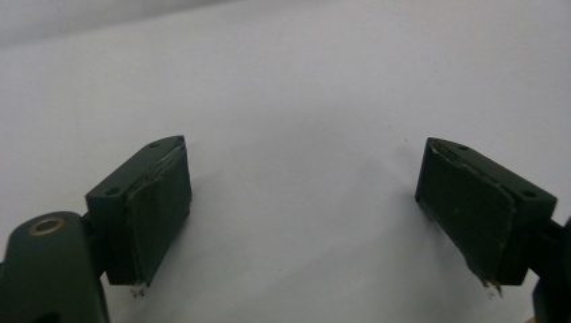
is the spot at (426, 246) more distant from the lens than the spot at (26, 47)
No
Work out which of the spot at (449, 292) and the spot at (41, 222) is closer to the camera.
spot at (41, 222)
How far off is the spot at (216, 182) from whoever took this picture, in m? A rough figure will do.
0.11
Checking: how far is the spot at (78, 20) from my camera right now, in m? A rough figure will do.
0.16
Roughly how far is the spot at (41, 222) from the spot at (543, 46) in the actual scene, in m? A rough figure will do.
0.23
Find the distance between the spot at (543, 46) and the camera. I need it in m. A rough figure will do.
0.16
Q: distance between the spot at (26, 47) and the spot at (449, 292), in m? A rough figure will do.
0.22
